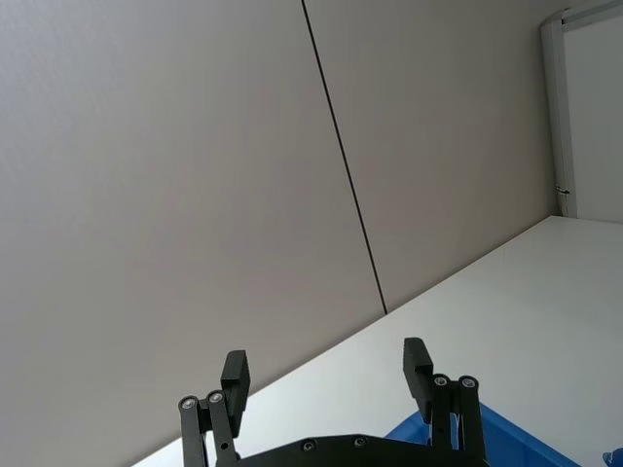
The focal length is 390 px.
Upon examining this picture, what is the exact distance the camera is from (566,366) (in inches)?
16.27

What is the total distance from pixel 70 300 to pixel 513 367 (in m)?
0.492

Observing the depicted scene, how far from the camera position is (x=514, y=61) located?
65.3cm

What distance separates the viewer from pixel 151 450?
0.460 metres

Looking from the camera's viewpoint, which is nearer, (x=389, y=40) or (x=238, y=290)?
(x=238, y=290)

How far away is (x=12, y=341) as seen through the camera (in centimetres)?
37.9

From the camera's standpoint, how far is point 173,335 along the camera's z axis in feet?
1.496

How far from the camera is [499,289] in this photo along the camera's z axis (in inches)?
22.68

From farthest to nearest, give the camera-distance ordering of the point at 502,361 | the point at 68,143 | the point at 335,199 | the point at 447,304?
the point at 447,304 > the point at 335,199 > the point at 502,361 > the point at 68,143

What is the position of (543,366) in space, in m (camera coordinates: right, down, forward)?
(0.256, 0.153, 0.422)

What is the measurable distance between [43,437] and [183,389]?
14.5 cm

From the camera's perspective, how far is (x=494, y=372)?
434 mm

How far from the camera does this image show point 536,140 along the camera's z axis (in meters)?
0.709

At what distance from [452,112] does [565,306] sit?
0.327 meters

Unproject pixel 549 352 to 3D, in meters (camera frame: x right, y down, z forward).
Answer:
(0.272, 0.143, 0.438)

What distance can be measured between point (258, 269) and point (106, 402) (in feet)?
0.747

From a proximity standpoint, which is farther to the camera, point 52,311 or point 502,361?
point 502,361

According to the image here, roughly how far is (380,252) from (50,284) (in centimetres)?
42.1

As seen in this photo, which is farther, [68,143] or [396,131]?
[396,131]

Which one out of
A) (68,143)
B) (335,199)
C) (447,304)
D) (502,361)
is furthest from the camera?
(447,304)

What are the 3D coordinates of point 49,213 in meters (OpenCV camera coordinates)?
(-0.265, -0.015, 0.381)

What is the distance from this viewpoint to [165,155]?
0.426 meters

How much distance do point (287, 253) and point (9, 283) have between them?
11.80 inches
